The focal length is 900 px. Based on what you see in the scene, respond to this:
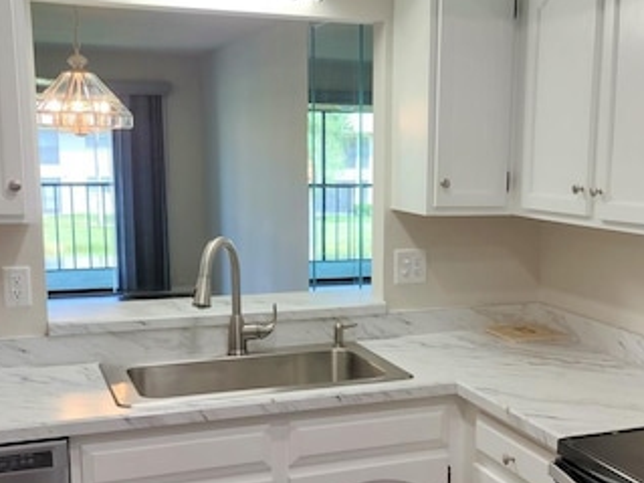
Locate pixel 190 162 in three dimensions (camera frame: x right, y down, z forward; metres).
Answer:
(-0.97, -0.58, 6.94)

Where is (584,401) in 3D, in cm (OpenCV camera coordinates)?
(66, 40, 219)

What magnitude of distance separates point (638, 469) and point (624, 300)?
1056 mm

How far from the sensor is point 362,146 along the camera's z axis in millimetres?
4702

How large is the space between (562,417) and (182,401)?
93cm

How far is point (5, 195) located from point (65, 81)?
6.21 feet

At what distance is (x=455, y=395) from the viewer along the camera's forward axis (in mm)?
2440

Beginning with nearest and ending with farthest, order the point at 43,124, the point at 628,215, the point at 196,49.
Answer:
the point at 628,215 < the point at 43,124 < the point at 196,49

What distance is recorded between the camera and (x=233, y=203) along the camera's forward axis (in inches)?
241

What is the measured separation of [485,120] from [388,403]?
90cm

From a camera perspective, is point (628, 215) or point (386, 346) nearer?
point (628, 215)

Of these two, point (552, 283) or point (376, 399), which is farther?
point (552, 283)

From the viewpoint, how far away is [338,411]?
235 cm

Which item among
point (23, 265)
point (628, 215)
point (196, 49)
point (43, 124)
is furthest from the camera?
point (196, 49)

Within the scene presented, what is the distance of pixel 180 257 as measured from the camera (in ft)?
23.0

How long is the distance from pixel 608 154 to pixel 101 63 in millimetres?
4991

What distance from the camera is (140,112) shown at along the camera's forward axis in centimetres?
684

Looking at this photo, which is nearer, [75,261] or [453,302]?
[453,302]

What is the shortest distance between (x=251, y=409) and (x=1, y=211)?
0.80 metres

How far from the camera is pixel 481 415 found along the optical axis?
2354 mm

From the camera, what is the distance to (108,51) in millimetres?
6535

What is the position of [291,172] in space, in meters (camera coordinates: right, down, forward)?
(-0.16, -0.36, 4.96)

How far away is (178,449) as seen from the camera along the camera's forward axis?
2226mm
